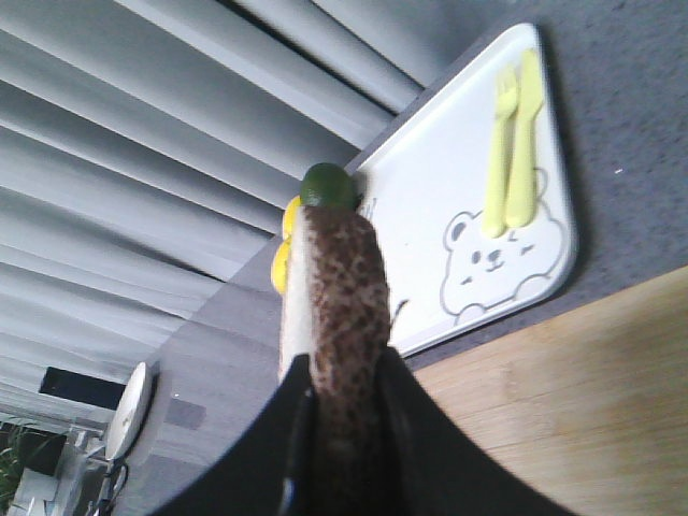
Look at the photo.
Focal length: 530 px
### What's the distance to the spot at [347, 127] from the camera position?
approximately 0.654 m

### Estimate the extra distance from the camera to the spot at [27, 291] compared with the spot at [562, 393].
approximately 0.832 m

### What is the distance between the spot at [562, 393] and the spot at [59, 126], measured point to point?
approximately 0.710 m

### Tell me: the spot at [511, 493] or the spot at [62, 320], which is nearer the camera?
the spot at [511, 493]

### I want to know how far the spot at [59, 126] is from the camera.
approximately 0.724 m

